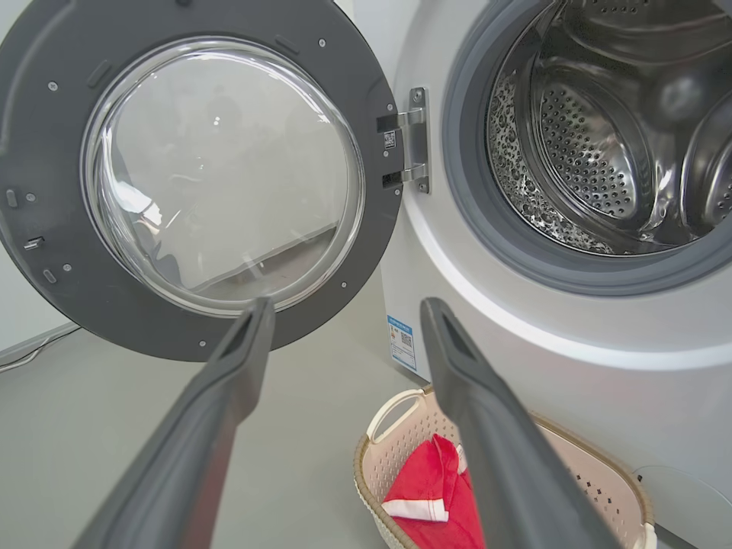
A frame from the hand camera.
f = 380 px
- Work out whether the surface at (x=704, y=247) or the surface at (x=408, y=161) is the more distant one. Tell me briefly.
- I think the surface at (x=408, y=161).
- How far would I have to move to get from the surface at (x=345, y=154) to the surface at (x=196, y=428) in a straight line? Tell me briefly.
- That's roughly 36.3 centimeters.
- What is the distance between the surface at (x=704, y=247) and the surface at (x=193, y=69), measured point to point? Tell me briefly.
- That's roughly 47.6 centimeters.
